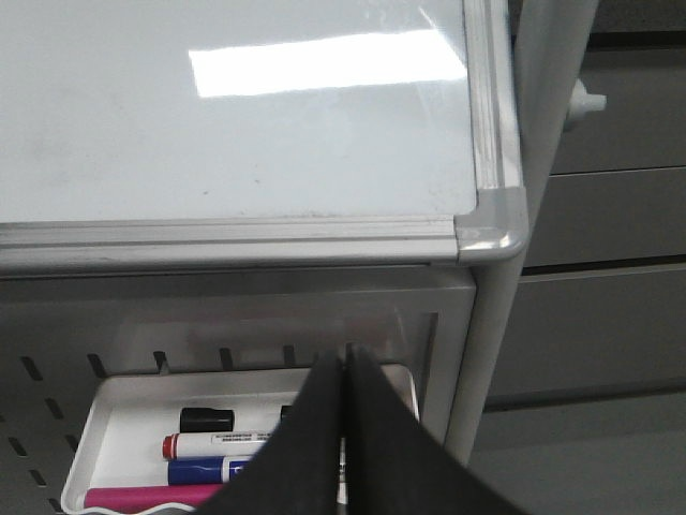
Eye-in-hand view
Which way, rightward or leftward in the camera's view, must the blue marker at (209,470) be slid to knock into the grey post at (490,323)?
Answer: Rightward.
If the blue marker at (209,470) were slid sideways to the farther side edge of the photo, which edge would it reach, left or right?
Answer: Right.
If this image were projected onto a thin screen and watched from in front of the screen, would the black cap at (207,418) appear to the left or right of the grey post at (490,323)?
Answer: Left.
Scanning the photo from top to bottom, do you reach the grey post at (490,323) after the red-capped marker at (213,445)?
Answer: No.
